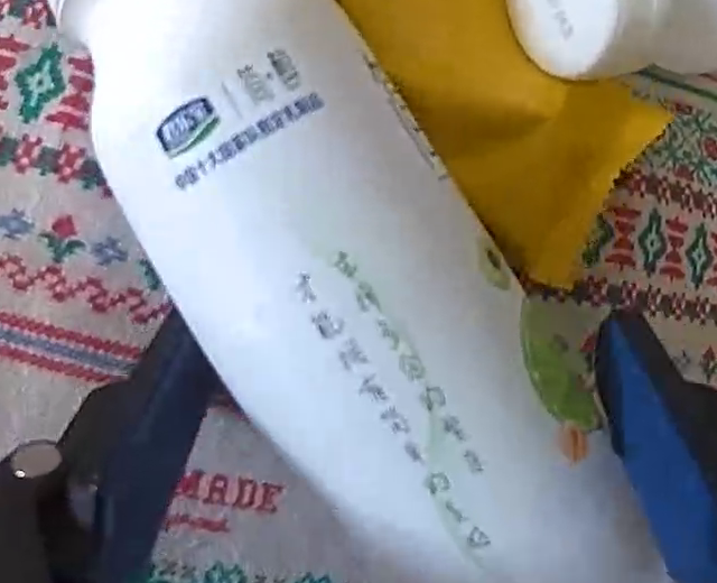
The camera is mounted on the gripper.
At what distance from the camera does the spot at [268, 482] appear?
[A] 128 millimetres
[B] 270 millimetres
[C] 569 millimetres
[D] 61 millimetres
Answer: A
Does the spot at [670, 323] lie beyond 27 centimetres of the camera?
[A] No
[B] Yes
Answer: A
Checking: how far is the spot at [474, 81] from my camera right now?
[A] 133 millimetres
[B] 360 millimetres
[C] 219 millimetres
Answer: A
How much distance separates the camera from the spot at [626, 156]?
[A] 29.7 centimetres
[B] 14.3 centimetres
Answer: B
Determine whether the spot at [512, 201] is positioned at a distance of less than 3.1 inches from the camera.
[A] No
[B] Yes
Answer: A
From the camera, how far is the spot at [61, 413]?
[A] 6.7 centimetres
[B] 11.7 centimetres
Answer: B
